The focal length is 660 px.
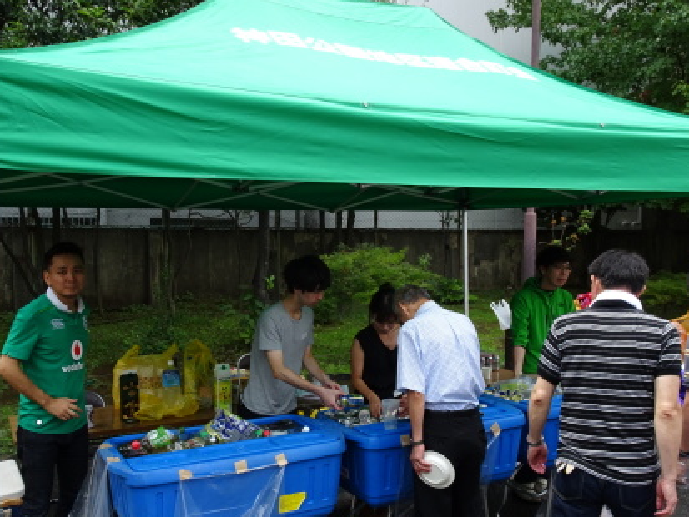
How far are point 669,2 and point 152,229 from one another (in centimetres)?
957

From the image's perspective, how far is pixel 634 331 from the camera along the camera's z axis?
2575 mm

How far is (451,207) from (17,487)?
4.13m

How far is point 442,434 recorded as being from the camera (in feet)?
10.1

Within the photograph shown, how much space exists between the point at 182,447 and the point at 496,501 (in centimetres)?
260

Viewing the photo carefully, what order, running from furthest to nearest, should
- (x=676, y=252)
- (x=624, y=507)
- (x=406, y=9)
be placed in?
1. (x=676, y=252)
2. (x=406, y=9)
3. (x=624, y=507)

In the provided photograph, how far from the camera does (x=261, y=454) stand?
2.84 metres

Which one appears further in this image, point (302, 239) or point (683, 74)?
point (302, 239)

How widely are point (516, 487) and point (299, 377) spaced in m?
1.88

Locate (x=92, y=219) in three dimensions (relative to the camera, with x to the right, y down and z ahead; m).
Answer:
(-4.58, -0.71, 11.92)

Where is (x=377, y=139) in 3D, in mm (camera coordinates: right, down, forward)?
(147, -533, 3015)

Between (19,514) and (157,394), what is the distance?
1258 millimetres

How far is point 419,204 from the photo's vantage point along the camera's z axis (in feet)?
20.0

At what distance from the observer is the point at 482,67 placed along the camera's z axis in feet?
14.5

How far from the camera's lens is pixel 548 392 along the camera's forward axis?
2.82 metres

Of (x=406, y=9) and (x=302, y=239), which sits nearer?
(x=406, y=9)

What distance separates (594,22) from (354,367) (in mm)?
10727

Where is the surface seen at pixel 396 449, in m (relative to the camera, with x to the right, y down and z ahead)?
(0.25, 0.94, 3.22)

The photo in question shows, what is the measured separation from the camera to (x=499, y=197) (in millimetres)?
5842

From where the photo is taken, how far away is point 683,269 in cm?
1857

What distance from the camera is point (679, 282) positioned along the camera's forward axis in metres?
13.9

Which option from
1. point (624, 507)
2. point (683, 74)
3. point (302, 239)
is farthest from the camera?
point (302, 239)

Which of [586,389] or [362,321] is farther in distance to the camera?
[362,321]
